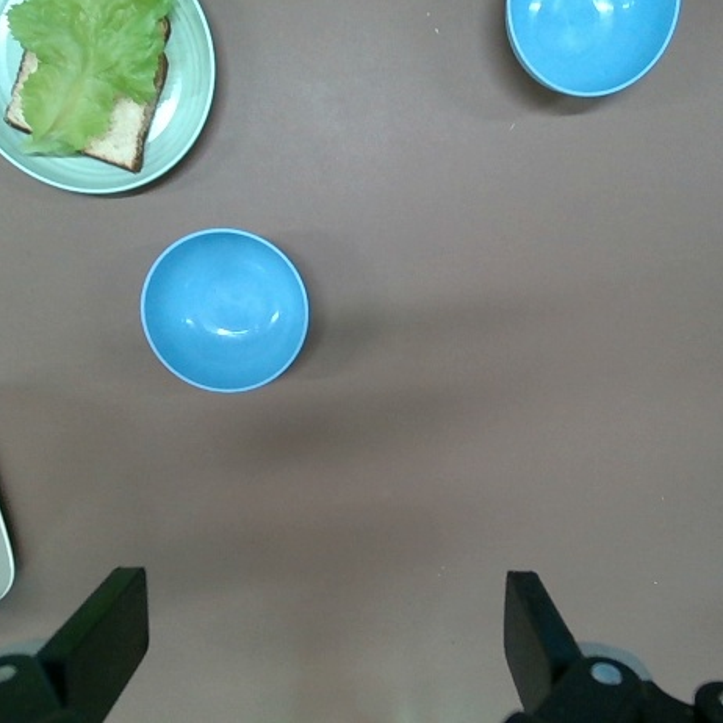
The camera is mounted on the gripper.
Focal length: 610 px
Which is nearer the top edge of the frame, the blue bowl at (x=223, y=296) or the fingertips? the blue bowl at (x=223, y=296)
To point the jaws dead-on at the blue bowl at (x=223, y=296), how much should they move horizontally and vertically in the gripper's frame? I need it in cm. left 11.4 and up 8.0
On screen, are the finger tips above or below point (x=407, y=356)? below
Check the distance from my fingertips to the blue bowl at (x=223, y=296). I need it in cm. 38.7
